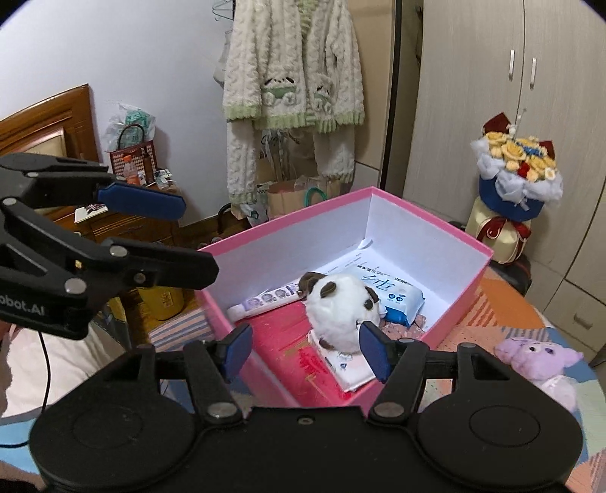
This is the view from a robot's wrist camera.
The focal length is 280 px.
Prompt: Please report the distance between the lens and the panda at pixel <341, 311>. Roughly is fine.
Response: Estimated at 25 cm.

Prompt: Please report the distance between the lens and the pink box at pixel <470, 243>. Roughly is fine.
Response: Estimated at 31 cm.

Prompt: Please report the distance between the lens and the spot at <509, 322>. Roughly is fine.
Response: Estimated at 35 cm.

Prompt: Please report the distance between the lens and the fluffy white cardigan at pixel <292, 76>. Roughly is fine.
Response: Estimated at 83 cm.

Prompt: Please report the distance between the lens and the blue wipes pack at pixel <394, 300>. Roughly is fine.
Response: Estimated at 32 cm.

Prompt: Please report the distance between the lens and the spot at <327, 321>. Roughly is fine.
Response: Estimated at 26 cm.

